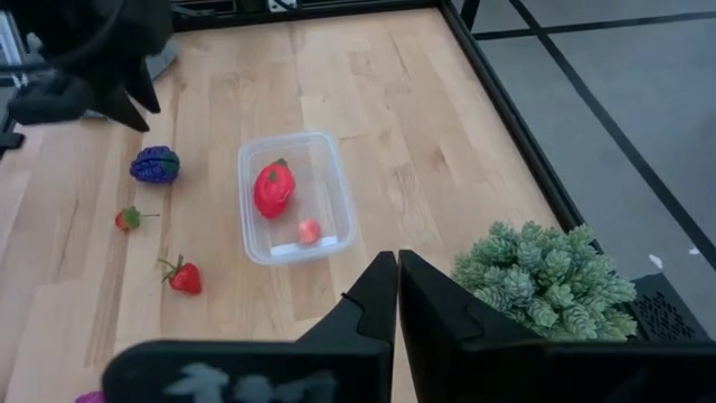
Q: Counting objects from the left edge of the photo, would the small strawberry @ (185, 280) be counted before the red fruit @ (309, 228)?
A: yes
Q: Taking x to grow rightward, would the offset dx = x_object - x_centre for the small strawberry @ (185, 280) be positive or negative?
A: negative
